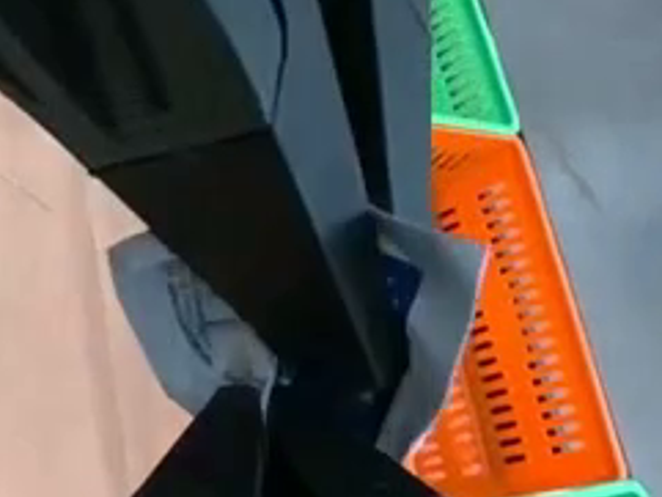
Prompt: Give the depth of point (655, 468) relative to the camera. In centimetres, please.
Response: 195.7

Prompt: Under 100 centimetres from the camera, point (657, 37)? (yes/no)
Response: no

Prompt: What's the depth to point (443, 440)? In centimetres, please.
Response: 38.0

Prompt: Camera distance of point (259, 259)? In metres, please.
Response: 0.096

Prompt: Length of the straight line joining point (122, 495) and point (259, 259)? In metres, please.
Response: 0.215

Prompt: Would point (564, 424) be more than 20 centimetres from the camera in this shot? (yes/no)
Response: yes

